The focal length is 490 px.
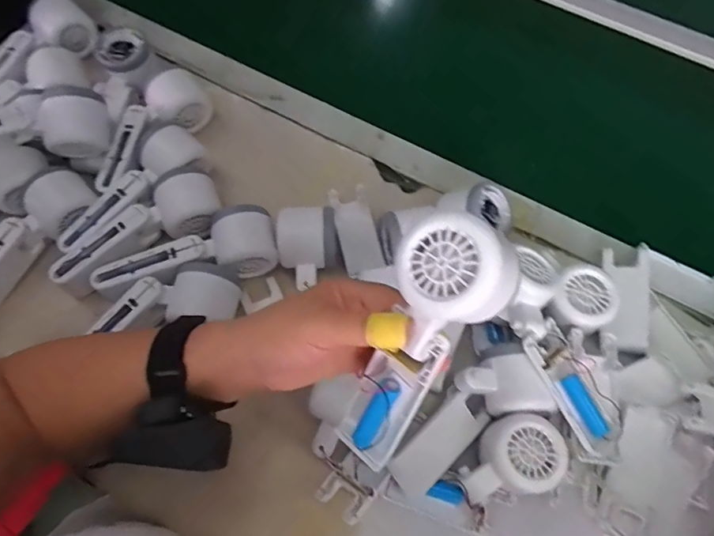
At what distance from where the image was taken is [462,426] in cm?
41.5

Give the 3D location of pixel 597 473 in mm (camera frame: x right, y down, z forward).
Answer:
(197, 169, 415)

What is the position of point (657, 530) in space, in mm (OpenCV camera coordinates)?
(233, 204, 394)

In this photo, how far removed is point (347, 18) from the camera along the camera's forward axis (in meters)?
1.051

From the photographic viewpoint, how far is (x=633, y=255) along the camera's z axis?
487 millimetres

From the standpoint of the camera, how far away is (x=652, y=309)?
46.1 centimetres

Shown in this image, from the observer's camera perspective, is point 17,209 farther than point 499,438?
Yes

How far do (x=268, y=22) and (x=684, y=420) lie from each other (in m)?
0.920

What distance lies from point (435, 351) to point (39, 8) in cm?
55.8

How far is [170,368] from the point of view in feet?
1.011

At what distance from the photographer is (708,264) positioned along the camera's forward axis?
57.5cm

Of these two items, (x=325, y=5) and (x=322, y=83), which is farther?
(x=322, y=83)

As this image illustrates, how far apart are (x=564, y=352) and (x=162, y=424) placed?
0.303 m

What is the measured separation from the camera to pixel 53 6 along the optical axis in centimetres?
51.7

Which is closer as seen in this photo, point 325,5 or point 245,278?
point 245,278

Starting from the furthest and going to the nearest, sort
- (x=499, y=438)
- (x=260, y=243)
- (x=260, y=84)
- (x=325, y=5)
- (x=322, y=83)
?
(x=322, y=83), (x=325, y=5), (x=260, y=84), (x=260, y=243), (x=499, y=438)

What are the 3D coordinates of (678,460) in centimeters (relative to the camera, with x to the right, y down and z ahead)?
(25.8, 15.5, 40.8)

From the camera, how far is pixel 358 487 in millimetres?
384

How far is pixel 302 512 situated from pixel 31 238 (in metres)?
0.345

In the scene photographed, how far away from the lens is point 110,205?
0.458m

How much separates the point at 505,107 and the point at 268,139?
309 millimetres

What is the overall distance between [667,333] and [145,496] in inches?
18.11

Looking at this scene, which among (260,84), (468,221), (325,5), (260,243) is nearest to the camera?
(468,221)
